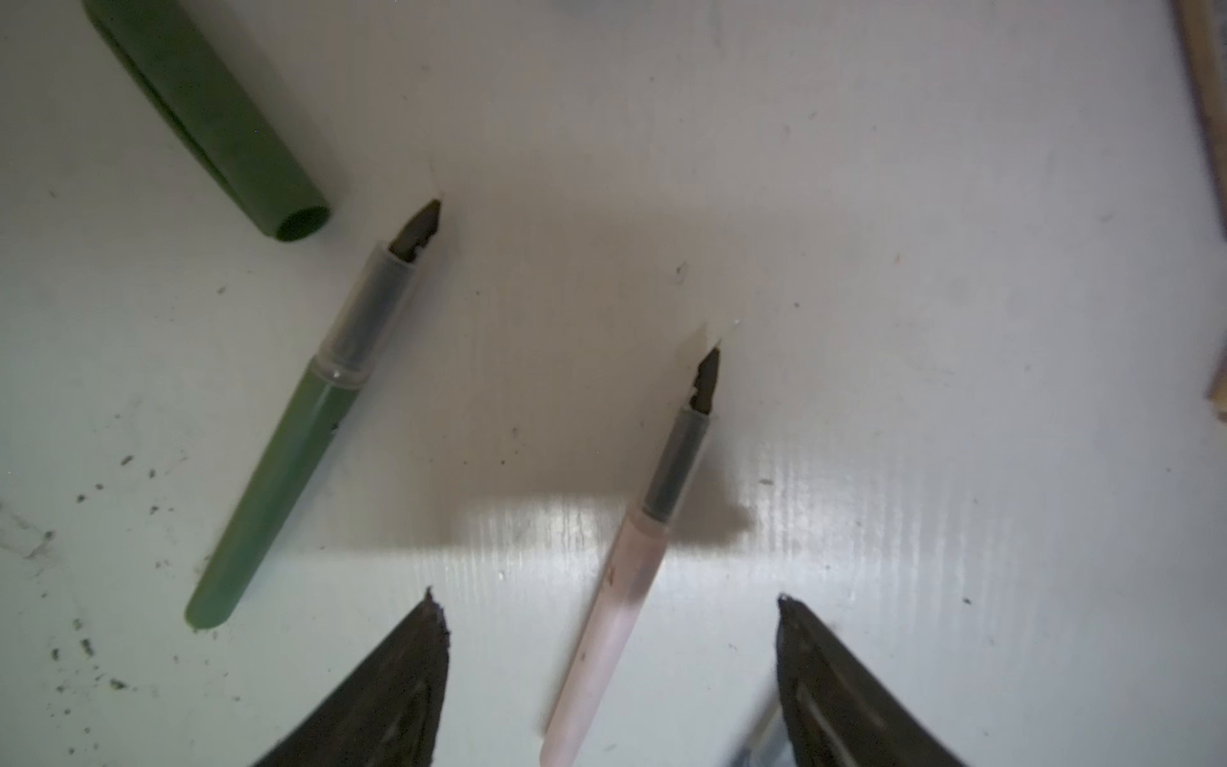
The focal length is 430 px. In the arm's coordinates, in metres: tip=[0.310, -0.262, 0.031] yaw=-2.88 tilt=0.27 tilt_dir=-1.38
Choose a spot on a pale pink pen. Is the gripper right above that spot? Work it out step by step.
Pale pink pen: at (641, 541)
Going straight down, the gripper lands at: (606, 567)
Gap right in the picture ≈ 0.009 m
Gap up in the picture ≈ 0.007 m
Picture right, in the arm's axes = (cos(yaw), sin(yaw)) = (cos(-2.88), sin(-2.88)) = (-0.966, -0.259)
Picture up, in the arm's axes = (-sin(yaw), cos(yaw)) = (0.259, -0.966)
Move = gap right × picture right + gap up × picture up = 0.009 × (-0.966, -0.259) + 0.007 × (0.259, -0.966) = (-0.007, -0.009) m
Target = tip + move = (0.310, -0.262) + (-0.007, -0.009) = (0.303, -0.271) m
Distance to move = √((-0.007)² + (-0.009)²) = 0.011 m
Lined up (within 0.02 m)? 0.011 < 0.02, so yes
